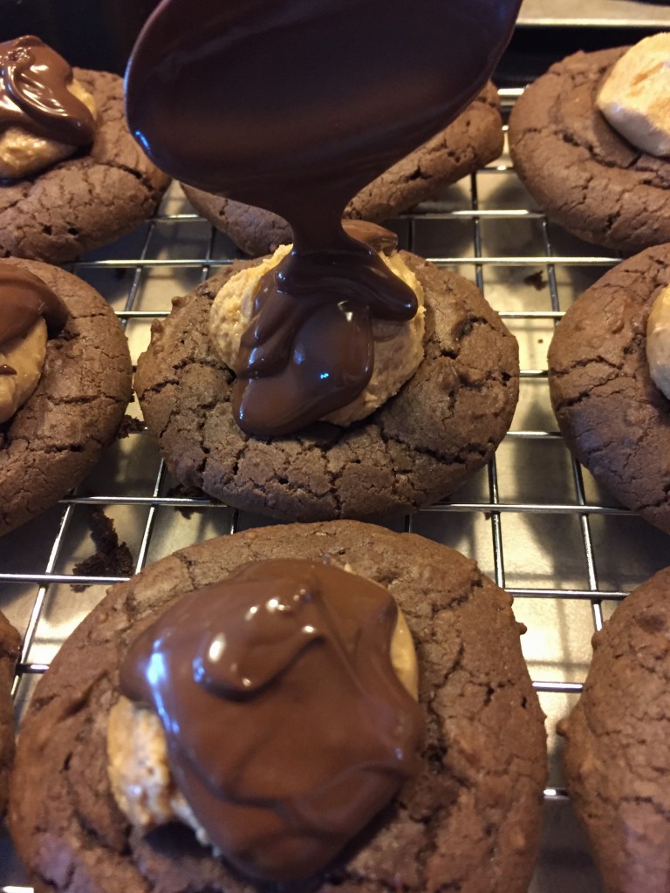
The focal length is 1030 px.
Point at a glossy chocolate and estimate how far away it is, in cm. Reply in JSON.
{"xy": [279, 710], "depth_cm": 15.2}
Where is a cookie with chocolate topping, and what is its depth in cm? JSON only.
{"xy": [336, 453], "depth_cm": 19.4}
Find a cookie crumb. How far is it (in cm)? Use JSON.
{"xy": [105, 552], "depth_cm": 21.2}
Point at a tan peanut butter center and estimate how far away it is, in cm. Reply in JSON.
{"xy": [384, 331], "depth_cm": 19.1}
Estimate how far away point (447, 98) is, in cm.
15.9
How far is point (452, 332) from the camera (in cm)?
20.1
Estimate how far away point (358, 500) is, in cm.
19.4
